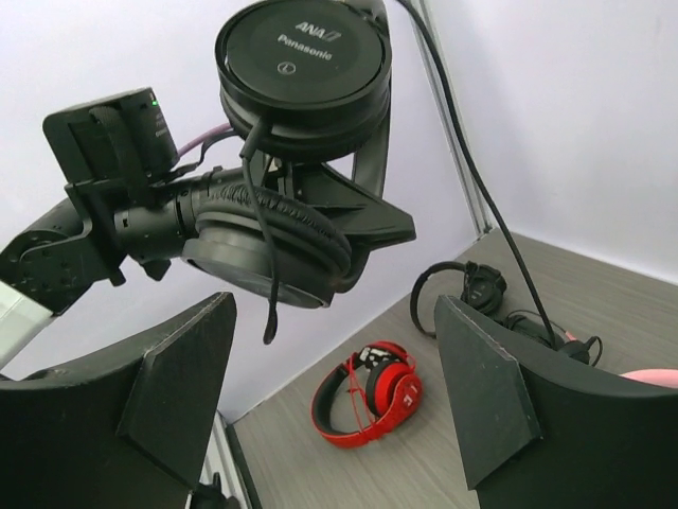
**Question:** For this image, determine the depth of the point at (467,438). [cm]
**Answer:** 11.3 cm

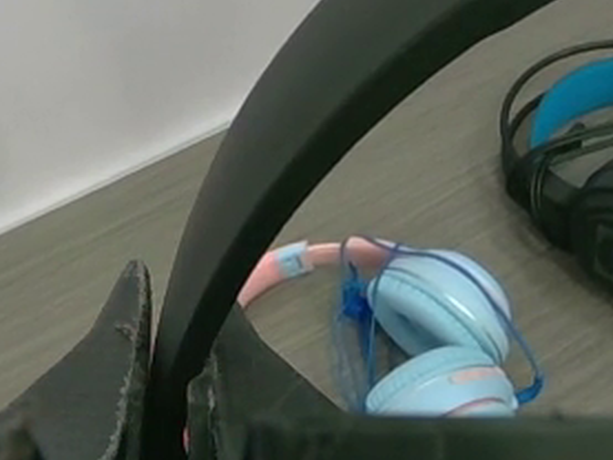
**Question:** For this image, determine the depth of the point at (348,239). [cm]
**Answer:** 59.9 cm

